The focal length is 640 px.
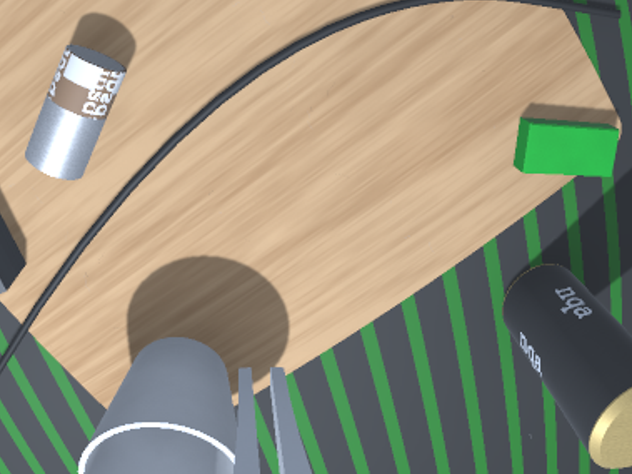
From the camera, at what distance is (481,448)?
437 millimetres

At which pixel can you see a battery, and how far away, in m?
[74,112], 0.285 m

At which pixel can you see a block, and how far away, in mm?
(566, 147), 336 mm

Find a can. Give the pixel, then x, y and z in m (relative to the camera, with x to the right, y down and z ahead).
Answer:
(592, 368), at (0.134, 0.065, 0.287)

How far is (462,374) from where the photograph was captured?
1.340 ft

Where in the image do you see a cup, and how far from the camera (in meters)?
(160, 461), 0.357 meters

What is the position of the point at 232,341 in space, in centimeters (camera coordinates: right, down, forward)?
(-4.9, 6.3, 38.0)

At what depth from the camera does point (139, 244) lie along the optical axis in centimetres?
35.0

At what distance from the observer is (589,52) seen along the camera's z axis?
333 mm

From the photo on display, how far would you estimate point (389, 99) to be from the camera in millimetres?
332

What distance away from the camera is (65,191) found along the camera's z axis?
333 mm

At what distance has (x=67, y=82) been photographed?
0.280 metres

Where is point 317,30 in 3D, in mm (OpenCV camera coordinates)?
(2, -103, 311)

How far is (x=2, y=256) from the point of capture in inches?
12.68

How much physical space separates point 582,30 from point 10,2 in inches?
12.31
